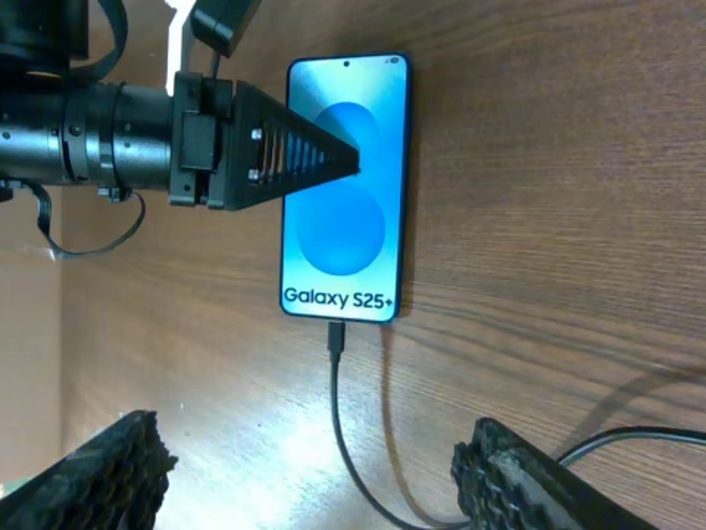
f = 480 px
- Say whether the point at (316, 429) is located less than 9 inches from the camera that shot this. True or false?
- False
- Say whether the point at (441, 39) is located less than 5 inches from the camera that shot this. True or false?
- False
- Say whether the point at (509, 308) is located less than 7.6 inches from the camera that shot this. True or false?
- False
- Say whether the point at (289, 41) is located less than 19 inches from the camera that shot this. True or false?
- True
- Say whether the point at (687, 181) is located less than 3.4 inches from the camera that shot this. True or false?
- False
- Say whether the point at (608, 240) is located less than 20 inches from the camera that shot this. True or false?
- True
